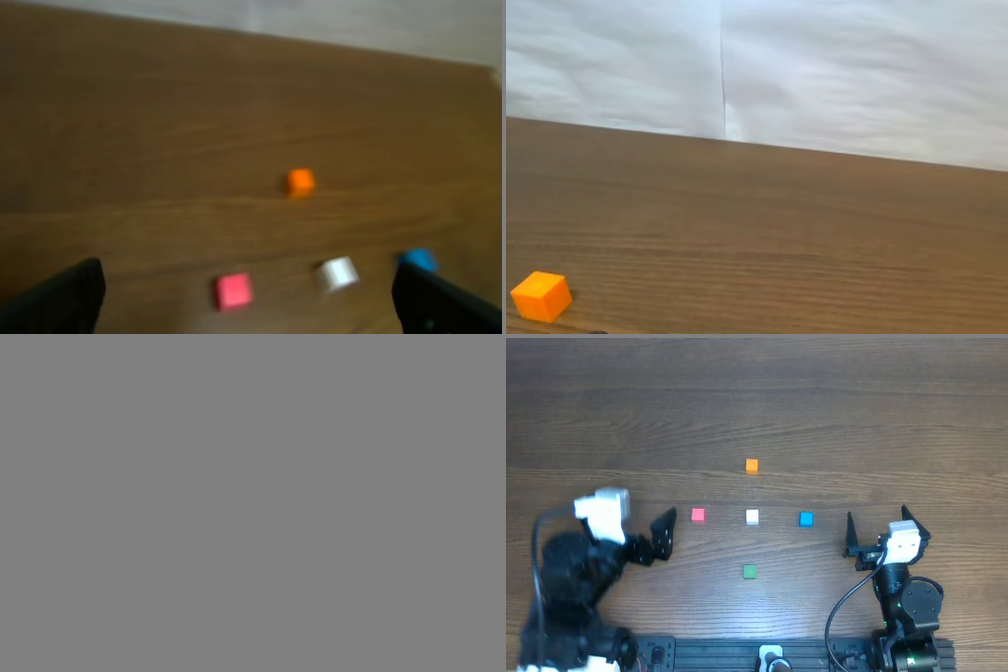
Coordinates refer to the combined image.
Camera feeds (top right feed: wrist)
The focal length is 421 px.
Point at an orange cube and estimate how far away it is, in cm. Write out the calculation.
Location: (541, 298)
Endpoints: (522, 317), (563, 276)
Apparent span = √((563 - 522)² + (317 - 276)²) = 58 px
Real span ≈ 4.3 cm
Depth = focal length · real span / apparent span = 421 · 4.3 / 58 = 31.2 cm
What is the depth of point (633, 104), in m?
0.63
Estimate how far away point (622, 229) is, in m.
0.43
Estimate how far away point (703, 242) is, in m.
0.42
